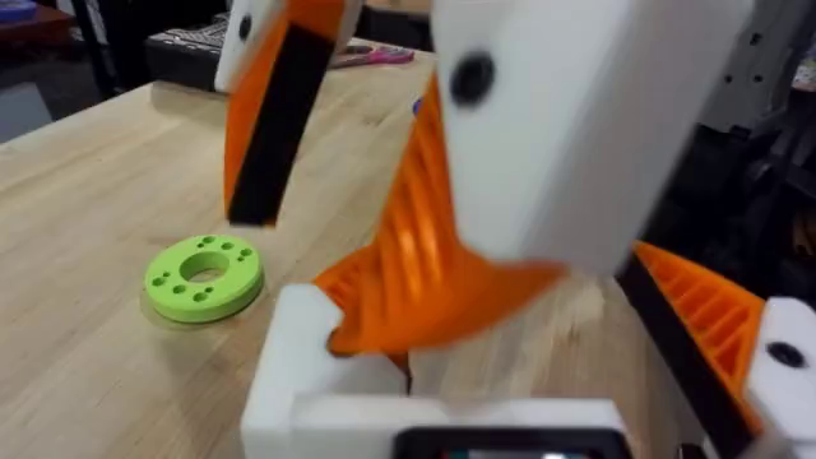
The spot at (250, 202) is 7 inches above the table.
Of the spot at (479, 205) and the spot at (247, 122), the spot at (247, 122) is lower.
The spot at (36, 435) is 0 inches above the table.
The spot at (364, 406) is 8 inches above the table.
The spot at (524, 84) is 10 inches above the table.
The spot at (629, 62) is 11 inches above the table.
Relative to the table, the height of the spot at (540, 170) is 10 inches.
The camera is 11 inches above the table.
